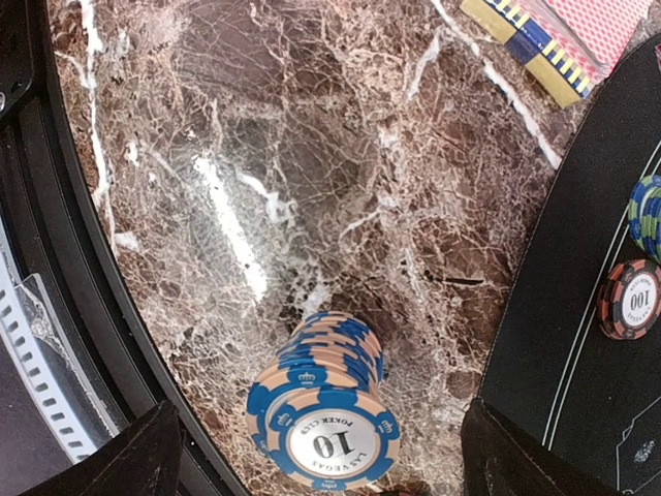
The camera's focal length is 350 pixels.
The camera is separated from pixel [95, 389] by 162 millimetres.
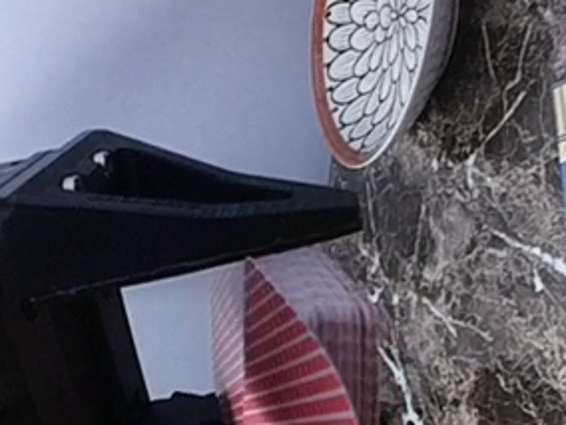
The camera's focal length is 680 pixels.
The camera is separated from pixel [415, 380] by 431 millimetres.
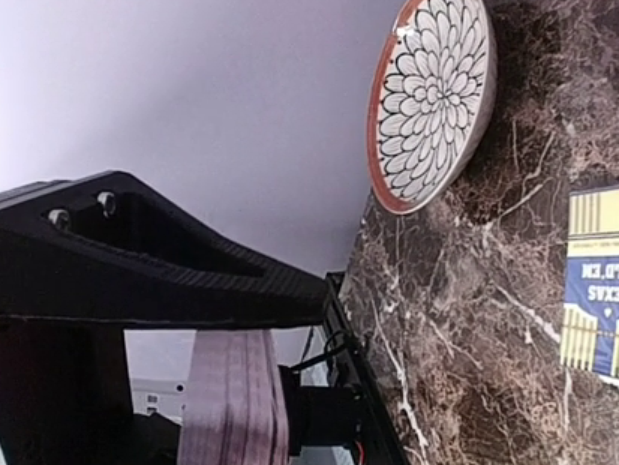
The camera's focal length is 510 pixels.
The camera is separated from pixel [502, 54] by 350 millimetres.
